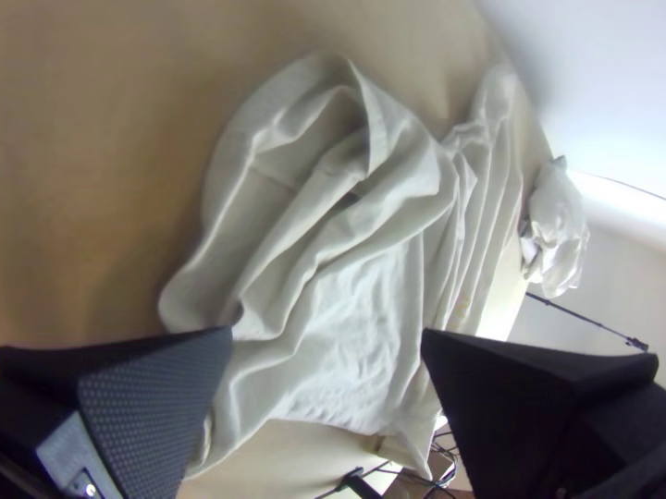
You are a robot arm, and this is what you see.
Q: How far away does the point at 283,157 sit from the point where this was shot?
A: Maybe 8.1 inches.
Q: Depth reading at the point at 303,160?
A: 8.6 inches from the camera.
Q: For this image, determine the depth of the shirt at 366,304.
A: Approximately 12.1 inches.
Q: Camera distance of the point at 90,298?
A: Looks like 5.8 inches.
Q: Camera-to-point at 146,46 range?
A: 5.0 inches or so.
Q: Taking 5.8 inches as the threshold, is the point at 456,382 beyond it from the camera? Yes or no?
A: No
